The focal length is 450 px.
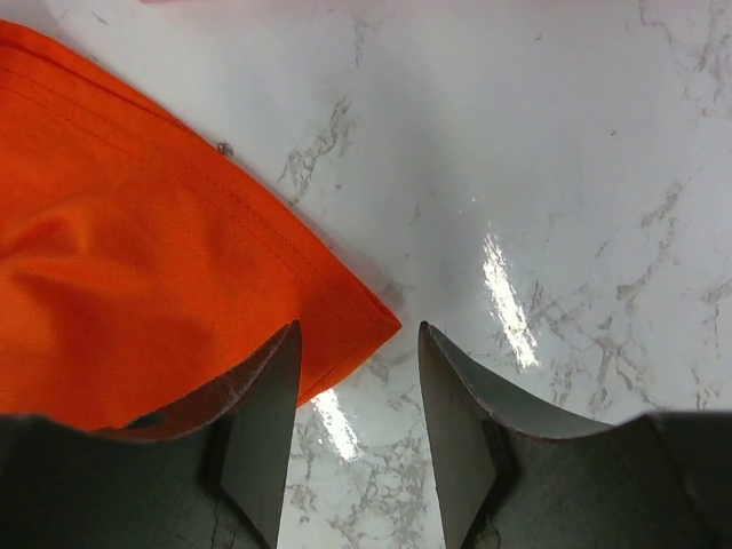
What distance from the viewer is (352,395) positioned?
0.17 metres

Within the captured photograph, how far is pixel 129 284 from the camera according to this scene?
6.06 inches

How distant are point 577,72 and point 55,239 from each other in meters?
0.18

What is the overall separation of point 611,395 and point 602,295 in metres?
0.04

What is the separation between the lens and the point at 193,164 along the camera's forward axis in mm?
153

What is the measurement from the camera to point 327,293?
15.6cm

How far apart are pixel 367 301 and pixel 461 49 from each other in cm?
8.7

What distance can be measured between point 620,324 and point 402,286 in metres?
0.07

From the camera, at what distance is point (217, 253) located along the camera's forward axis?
0.512 feet

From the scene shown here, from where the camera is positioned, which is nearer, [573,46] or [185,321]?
[573,46]

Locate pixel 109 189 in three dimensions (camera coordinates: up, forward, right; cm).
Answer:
(3.0, 15.3, -8.8)

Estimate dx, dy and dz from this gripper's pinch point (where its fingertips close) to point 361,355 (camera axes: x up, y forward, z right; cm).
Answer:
(-0.7, 0.9, 0.1)

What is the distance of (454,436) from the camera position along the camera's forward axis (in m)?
0.09

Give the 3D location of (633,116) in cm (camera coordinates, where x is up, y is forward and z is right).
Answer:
(5.0, 13.9, 8.5)

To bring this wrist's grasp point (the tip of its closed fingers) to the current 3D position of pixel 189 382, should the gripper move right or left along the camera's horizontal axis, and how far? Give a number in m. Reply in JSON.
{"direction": "left", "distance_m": 0.061}

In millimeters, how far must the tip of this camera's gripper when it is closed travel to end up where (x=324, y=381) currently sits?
24

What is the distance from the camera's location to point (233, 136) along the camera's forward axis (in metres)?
0.16

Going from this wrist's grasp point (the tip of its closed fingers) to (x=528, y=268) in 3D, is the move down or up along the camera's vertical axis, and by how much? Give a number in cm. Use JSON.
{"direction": "up", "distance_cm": 2.3}

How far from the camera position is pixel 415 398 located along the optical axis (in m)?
0.16

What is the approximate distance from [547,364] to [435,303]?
45 mm

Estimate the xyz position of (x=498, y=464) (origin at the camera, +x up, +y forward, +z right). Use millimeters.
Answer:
(-26, 61, 18)

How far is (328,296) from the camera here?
0.16 meters
